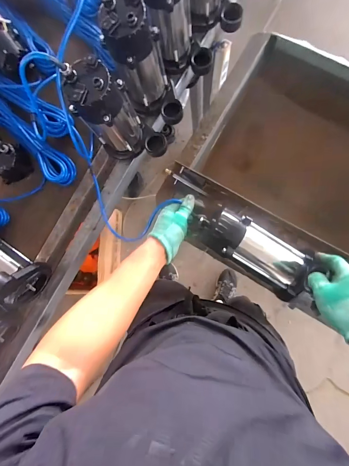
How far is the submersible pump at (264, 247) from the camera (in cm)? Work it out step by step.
Edges: (191, 215), (310, 293)
True size ≈ 28.5 cm
Apparent size = √((310 − 191)² + (293 − 215)²) = 142 px
Focal length ≈ 240 px
Distance from the camera = focal length × true size ÷ apparent size = 240 × 28.5 ÷ 142 = 48.2 cm
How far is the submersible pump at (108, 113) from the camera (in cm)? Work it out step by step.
Edges: (74, 61), (156, 156)
True size ≈ 26.8 cm
Apparent size = √((156 − 74)² + (156 − 61)²) = 125 px
Distance from the camera = focal length × true size ÷ apparent size = 240 × 26.8 ÷ 125 = 51.5 cm
